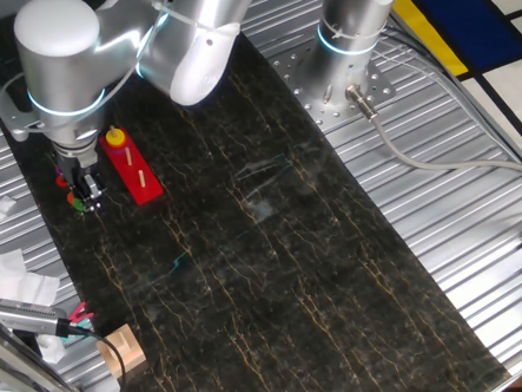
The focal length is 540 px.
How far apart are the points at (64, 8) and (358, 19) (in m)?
0.604
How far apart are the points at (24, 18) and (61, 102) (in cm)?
12.6
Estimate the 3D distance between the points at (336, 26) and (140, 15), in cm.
50.2
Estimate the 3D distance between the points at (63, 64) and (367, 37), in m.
0.643
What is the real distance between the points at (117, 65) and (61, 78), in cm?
7.5
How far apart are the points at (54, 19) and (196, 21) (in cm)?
16.2
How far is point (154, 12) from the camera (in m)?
0.678
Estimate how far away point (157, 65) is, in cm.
67.6
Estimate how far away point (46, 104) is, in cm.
69.4
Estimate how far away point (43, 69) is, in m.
0.635
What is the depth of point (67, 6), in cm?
59.5
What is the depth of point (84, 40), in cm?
61.6
